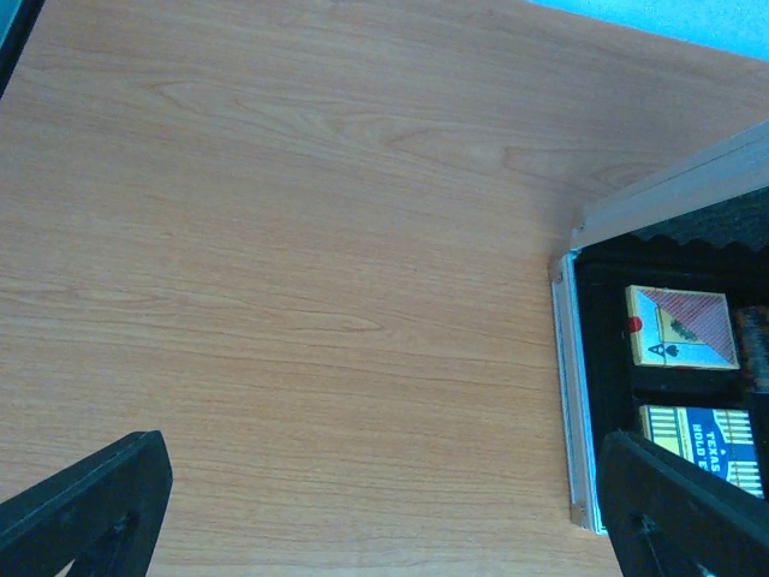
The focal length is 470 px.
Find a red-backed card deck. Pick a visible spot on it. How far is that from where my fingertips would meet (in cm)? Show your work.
Where the fingertips would meet: at (383, 460), depth ≈ 9.5 cm
Red-backed card deck: at (679, 327), depth ≈ 37.7 cm
Ahead = object depth − fingertip depth = 37.7 − 9.5 = 28.2 cm
Right of the fingertips ≈ 24.2 cm
Down from the fingertips ≈ -0.5 cm
Distance = √(ahead² + right² + down²) = √(28.2² + 24.2² + (-0.5)²) = 37.2 cm
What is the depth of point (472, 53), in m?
0.46
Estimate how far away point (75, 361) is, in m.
0.32
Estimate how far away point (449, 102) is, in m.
0.44
